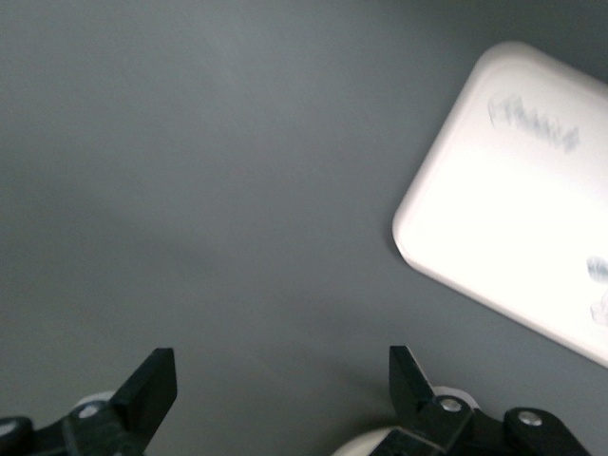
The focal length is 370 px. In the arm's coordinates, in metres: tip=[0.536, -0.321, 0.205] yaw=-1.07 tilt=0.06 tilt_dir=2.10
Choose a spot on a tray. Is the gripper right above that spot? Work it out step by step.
Tray: at (513, 229)
Where the gripper would land: (310, 274)
Error right in the picture ≈ 0.197 m
Error up in the picture ≈ 0.044 m
Picture right, in the arm's axes = (cos(yaw), sin(yaw)) = (cos(-1.07), sin(-1.07)) = (0.480, -0.877)
Picture up, in the arm's axes = (-sin(yaw), cos(yaw)) = (0.877, 0.480)
Move = error right × picture right + error up × picture up = 0.197 × (0.480, -0.877) + 0.044 × (0.877, 0.480) = (0.133, -0.152) m
Target = tip + move = (0.536, -0.321) + (0.133, -0.152) = (0.669, -0.473) m
Distance to move = √(0.133² + (-0.152)²) = 0.202 m
Lined up (within 0.02 m)? 0.202 ≥ 0.02, so no
